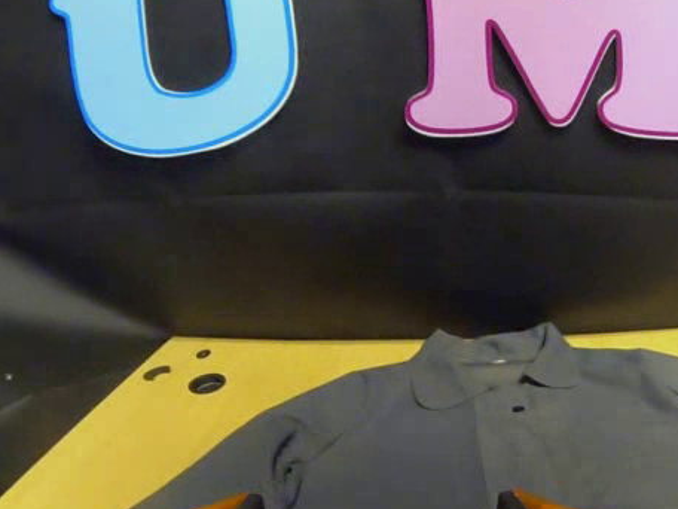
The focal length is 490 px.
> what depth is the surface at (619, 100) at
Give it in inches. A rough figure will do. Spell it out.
Seventeen inches.
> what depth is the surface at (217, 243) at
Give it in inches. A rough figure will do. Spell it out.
Twenty-four inches.
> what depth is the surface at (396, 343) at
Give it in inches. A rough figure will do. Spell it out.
Twenty-six inches.
